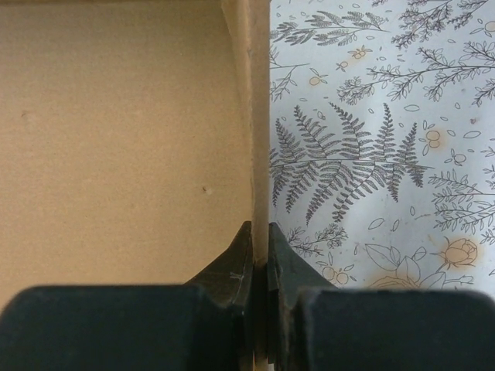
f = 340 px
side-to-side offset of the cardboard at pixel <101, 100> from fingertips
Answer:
Left: 0.068 m
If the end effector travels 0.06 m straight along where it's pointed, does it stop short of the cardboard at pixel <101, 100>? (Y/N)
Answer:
N
